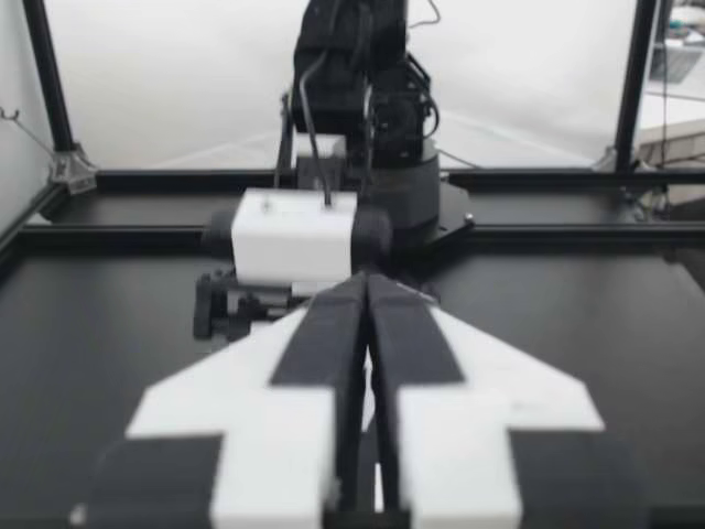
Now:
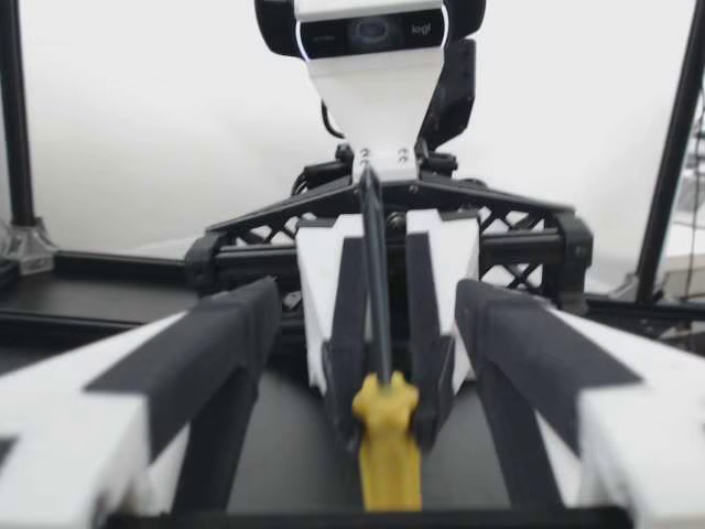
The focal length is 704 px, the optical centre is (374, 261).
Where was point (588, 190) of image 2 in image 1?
[567, 72]
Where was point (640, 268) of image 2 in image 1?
[617, 141]
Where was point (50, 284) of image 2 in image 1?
[97, 201]
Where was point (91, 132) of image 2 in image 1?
[113, 60]
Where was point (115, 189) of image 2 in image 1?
[140, 110]
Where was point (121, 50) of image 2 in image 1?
out of view
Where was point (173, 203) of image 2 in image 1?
[193, 118]
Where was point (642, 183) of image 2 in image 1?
[616, 61]
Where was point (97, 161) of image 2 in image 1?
[121, 86]
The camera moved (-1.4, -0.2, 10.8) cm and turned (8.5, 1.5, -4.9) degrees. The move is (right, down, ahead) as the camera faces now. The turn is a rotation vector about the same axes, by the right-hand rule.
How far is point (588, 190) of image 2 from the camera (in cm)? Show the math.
Match in image 1: (567, 72)
Lens distortion: small
With the camera's turn undone = (567, 72) rotated by (-8.5, -1.5, 4.9) degrees = (553, 197)
Disparity in x = 553 - 588 = -35 px
Pixels from centre = 553 - 374 = 179 px
Depth = (focal length * move right - pixels from centre * move ahead) / disparity = (704 * (-1.4) - 179 * 10.8) / (-35) = (-985.6 - 1933.2) / (-35) = -2918.8 / (-35) = 83.4 cm
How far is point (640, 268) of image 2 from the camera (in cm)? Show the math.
Match in image 1: (617, 141)
Lens distortion: small
With the camera's turn undone = (617, 141) rotated by (-8.5, -1.5, 4.9) degrees = (599, 267)
Disparity in x = 599 - 640 = -41 px
Pixels from centre = 599 - 374 = 225 px
Depth = (focal length * move right - pixels from centre * move ahead) / disparity = (704 * (-1.4) - 225 * 10.8) / (-41) = (-985.6 - 2430) / (-41) = -3415.6 / (-41) = 83.3 cm
